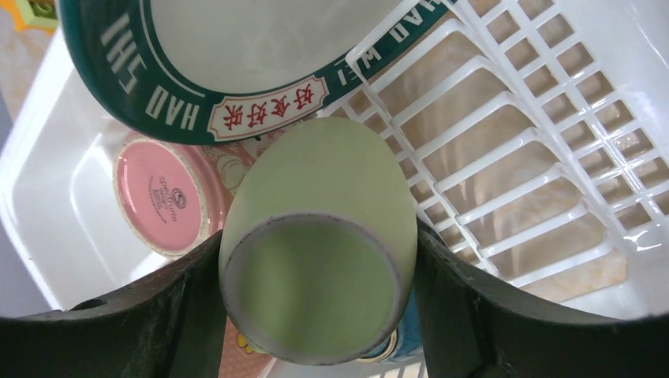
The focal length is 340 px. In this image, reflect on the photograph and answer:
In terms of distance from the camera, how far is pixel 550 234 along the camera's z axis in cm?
23.0

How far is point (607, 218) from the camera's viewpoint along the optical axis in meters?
0.21

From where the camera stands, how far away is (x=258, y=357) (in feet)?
0.85

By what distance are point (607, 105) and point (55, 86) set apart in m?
0.30

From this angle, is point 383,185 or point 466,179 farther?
point 466,179

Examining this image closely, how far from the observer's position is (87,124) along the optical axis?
0.21m

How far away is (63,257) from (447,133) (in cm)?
29.9

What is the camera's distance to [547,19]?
195 millimetres

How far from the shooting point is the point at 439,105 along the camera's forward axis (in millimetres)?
232

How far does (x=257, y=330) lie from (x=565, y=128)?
209 mm

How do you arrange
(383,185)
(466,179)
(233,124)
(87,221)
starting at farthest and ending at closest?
(87,221)
(466,179)
(233,124)
(383,185)

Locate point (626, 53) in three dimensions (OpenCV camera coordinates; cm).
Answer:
(16.0, -7.6, 18.5)

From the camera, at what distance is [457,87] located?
0.736 ft

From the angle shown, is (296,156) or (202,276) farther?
(296,156)

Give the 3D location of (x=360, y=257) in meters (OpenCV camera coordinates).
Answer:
(0.008, 0.020, 0.103)

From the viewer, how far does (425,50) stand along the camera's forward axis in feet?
0.74

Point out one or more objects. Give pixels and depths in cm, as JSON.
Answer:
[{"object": "upright teal-rimmed plate", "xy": [236, 47], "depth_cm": 15.0}, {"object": "light green mug", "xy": [323, 227], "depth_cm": 10.2}]

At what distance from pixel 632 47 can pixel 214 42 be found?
0.21 meters
